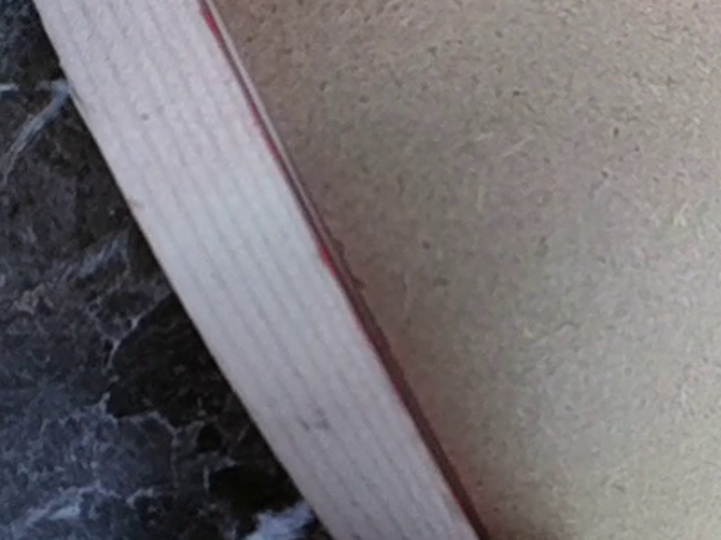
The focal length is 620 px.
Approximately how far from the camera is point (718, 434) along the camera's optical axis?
8.9 centimetres

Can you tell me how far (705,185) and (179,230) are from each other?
0.239 feet

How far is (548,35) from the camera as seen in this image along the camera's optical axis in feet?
0.248

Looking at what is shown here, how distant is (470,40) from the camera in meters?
0.075

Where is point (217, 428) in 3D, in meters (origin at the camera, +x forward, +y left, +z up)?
(0.087, 0.021, -0.023)

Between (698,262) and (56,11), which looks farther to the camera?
(698,262)

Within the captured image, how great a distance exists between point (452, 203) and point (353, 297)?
18 mm

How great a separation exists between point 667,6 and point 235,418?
86 millimetres

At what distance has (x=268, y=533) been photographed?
92 millimetres

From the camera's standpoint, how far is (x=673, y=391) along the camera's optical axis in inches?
3.40

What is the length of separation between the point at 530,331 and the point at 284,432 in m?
0.036

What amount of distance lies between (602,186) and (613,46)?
20 mm

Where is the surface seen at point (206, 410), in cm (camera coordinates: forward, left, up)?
(8.7, 2.2, -2.0)

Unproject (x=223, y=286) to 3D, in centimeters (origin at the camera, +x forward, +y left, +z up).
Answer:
(7.1, 1.6, -0.2)

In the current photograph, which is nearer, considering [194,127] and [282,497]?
[194,127]

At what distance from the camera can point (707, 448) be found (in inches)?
3.50

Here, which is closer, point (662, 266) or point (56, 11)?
point (56, 11)

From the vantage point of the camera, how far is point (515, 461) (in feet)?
0.283

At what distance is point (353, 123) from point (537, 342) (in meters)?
0.039

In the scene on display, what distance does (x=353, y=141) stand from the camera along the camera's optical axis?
0.245 ft

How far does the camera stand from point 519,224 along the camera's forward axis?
0.080m
